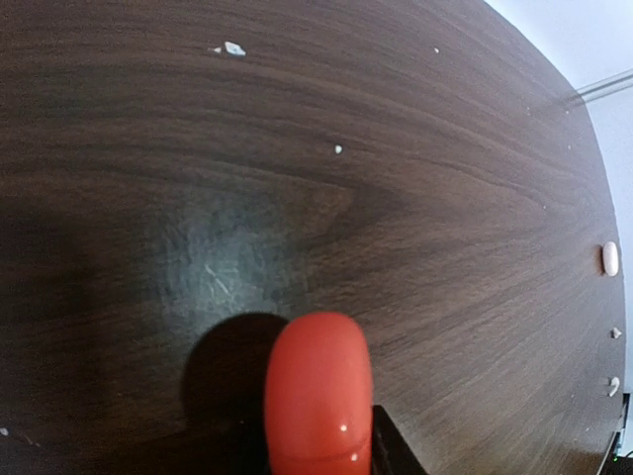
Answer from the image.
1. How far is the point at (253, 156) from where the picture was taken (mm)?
103 mm
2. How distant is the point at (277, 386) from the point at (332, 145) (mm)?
88 mm
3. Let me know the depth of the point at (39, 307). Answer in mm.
64 mm
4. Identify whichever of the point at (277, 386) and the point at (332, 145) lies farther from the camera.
The point at (332, 145)
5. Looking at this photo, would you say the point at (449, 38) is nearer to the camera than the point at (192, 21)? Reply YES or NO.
NO
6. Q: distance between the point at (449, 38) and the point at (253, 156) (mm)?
186 mm
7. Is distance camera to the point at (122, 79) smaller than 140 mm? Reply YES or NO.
YES
